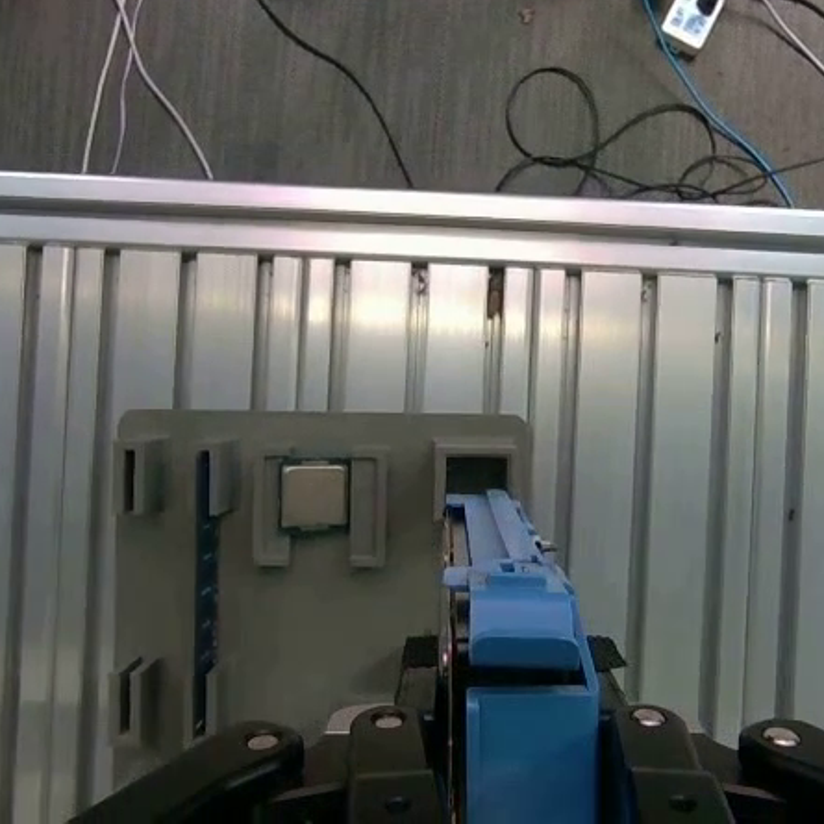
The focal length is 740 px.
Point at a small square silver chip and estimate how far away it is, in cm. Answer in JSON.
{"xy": [312, 491], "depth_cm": 36.0}
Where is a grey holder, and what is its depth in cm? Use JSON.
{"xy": [182, 676], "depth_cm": 36.5}
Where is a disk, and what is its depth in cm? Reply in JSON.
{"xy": [517, 658], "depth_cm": 12.2}
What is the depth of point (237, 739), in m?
0.106
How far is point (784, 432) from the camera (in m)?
0.384
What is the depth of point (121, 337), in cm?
37.9
